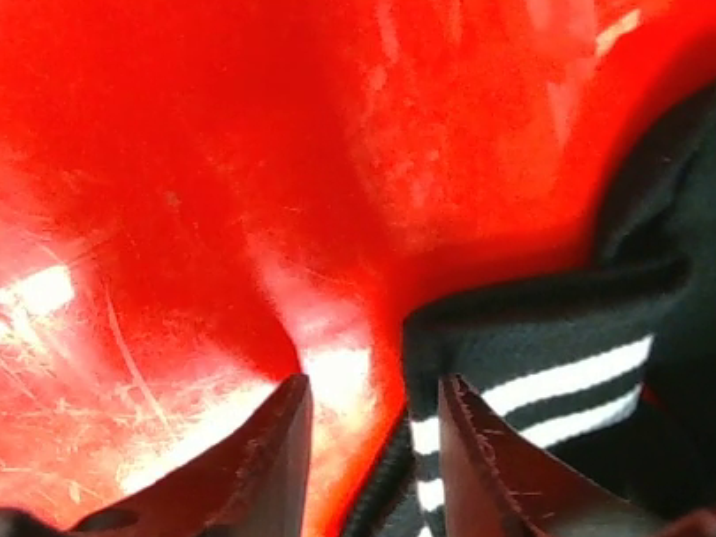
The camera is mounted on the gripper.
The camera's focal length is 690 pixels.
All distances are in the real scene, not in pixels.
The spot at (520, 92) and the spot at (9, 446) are 12.3 cm apart.
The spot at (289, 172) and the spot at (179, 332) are 3.9 cm apart.
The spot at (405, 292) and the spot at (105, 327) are 6.2 cm apart.
